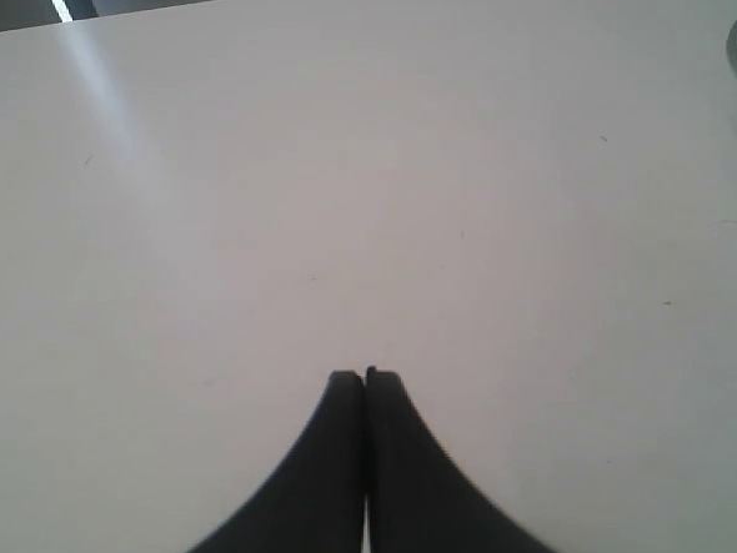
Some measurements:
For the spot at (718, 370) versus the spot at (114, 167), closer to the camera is the spot at (718, 370).
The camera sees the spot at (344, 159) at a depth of 401 millimeters.
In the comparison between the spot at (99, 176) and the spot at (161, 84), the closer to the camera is the spot at (99, 176).
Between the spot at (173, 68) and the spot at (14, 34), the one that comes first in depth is the spot at (173, 68).
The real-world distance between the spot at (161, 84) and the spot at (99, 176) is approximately 133 millimeters.
